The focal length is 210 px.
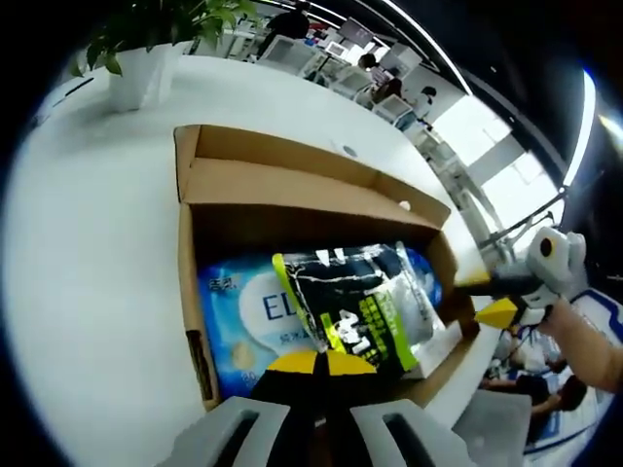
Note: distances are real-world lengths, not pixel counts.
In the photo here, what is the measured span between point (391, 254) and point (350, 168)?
7.02 inches

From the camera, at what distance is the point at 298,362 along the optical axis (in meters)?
0.090

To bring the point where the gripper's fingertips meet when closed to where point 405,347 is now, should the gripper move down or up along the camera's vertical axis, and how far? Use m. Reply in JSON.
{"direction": "down", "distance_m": 0.026}

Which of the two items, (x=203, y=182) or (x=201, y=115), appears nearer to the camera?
(x=203, y=182)

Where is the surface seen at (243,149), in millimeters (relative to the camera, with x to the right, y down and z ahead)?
(-92, -124, 209)

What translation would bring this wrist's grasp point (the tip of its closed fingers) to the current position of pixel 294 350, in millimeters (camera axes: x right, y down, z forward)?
(-17, 18, 11)

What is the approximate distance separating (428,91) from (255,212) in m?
3.456

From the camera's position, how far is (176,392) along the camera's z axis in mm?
101

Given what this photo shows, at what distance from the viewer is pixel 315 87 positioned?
2.087ft

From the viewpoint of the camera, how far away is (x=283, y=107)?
15.17 inches

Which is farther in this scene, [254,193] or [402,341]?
[402,341]

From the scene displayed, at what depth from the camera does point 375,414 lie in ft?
0.168

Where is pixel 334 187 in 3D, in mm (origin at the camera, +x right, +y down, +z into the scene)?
(15, -79, 234)

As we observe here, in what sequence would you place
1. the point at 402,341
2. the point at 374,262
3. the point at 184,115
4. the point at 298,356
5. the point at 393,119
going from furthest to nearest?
the point at 393,119
the point at 184,115
the point at 374,262
the point at 402,341
the point at 298,356

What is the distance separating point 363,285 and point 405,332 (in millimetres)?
56

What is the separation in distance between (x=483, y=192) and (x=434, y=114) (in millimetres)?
2245

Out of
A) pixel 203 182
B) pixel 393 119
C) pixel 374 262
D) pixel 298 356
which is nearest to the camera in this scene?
pixel 298 356

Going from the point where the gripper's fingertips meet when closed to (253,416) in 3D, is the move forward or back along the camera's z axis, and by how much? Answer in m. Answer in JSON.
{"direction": "back", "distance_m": 0.072}

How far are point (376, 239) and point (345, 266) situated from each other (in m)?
0.064

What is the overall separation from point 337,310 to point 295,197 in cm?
8.5

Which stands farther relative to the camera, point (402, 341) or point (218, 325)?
point (402, 341)

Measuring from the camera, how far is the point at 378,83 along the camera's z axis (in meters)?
2.215

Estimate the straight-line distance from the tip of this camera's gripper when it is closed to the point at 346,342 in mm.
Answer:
20

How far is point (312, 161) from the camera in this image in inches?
10.50

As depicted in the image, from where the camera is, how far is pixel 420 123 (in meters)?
3.114

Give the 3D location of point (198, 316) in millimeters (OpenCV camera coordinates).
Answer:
(-51, 26, 71)

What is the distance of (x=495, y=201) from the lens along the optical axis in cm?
306.8
